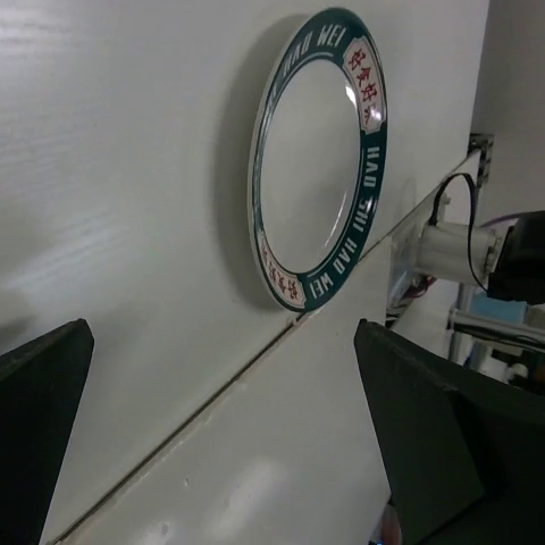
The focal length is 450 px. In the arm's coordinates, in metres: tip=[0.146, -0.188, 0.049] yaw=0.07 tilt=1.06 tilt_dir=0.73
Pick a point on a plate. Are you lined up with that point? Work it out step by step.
Plate: at (320, 131)
Where the gripper would land if lowered vertically: (116, 297)
Offset right in the picture ≈ 0.165 m
Offset up in the picture ≈ 0.064 m
Picture right, in the arm's axes = (cos(yaw), sin(yaw)) = (cos(0.07), sin(0.07)) = (0.998, 0.070)
Picture up, in the arm's axes = (-sin(yaw), cos(yaw)) = (-0.070, 0.998)
Move = offset right × picture right + offset up × picture up = 0.165 × (0.998, 0.070) + 0.064 × (-0.070, 0.998) = (0.160, 0.075) m
Target = tip + move = (0.146, -0.188) + (0.160, 0.075) = (0.306, -0.113) m
Distance to move = √(0.160² + 0.075²) = 0.177 m
Lined up (within 0.02 m)? 0.177 ≥ 0.02, so no
